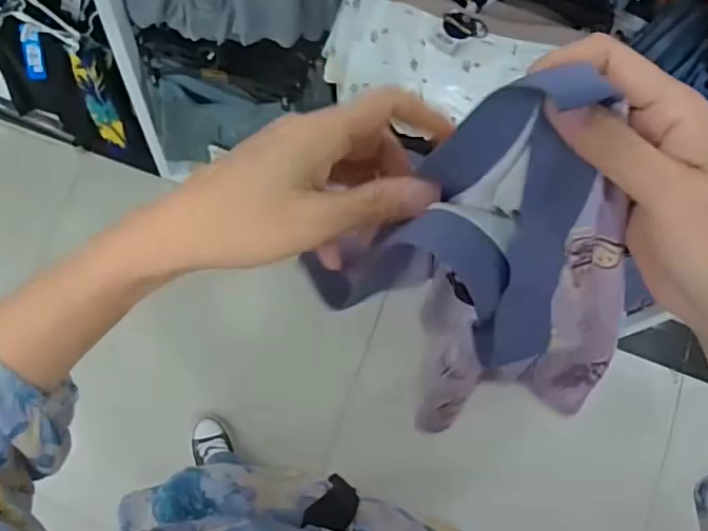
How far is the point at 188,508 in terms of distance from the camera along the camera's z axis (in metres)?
0.487

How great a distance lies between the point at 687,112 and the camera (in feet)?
0.658

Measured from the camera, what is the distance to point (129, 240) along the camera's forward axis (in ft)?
0.858

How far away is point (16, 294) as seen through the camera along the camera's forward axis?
10.48 inches

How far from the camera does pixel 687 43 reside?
2.436 feet

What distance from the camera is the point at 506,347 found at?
28.2 centimetres

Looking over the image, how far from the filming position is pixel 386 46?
782 mm
